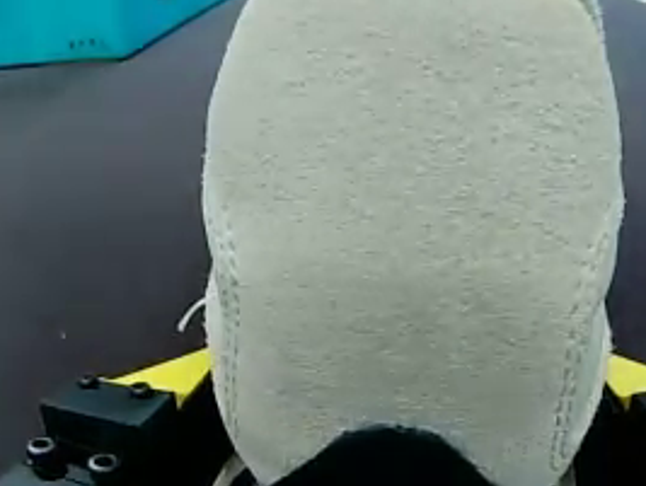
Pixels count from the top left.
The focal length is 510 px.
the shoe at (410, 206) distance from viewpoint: 2.4 inches
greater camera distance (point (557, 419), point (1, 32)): Point (1, 32)
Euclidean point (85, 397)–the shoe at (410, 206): 2.5 inches
